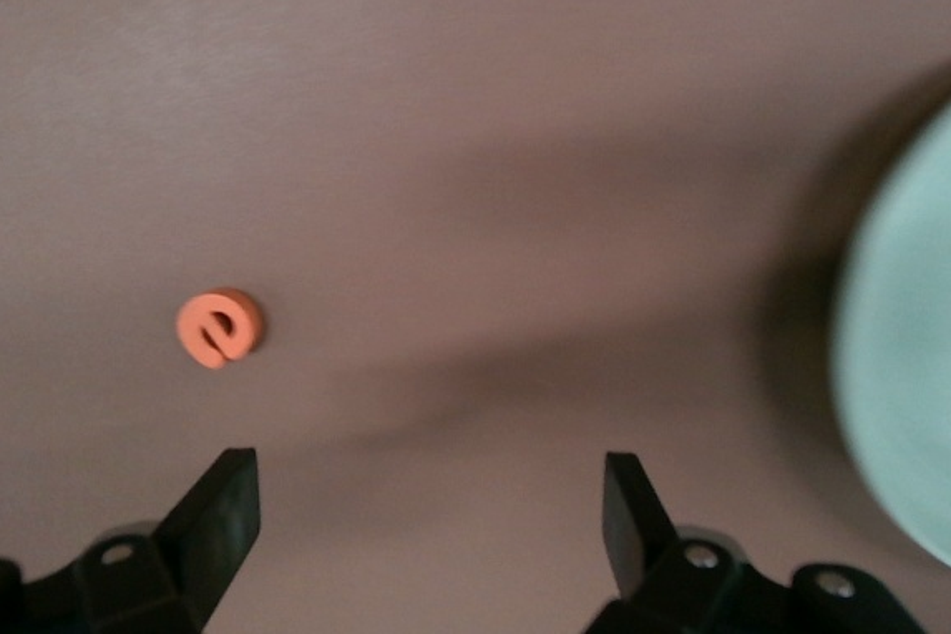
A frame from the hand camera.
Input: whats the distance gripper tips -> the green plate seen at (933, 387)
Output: 17.4 cm
